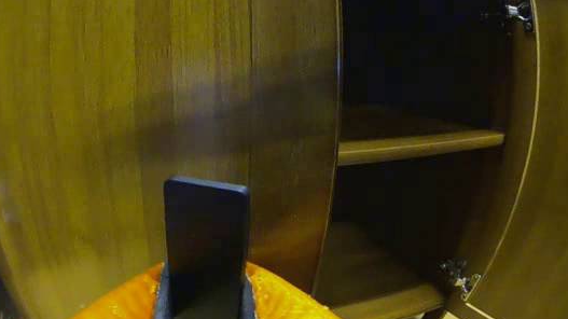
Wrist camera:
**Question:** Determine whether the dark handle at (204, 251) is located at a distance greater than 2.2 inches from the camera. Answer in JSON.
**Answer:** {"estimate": true}

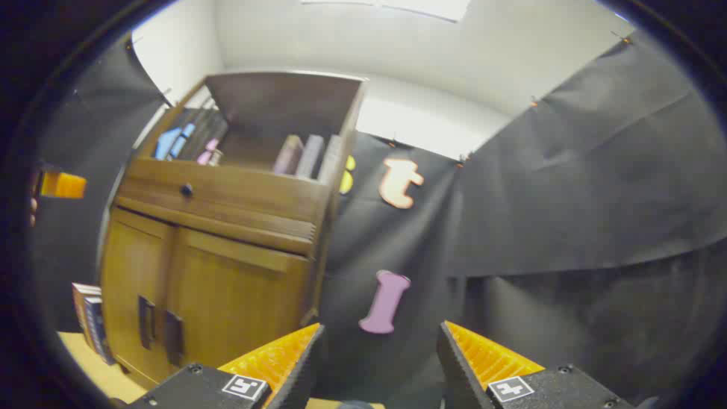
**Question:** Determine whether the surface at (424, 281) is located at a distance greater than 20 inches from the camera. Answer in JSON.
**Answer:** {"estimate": true}

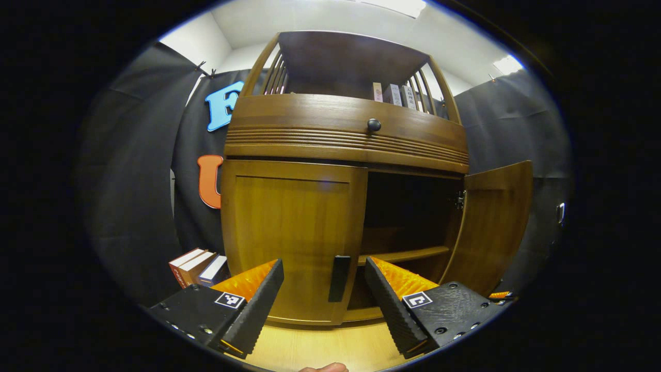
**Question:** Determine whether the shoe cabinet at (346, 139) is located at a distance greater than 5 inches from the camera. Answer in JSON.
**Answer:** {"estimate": true}

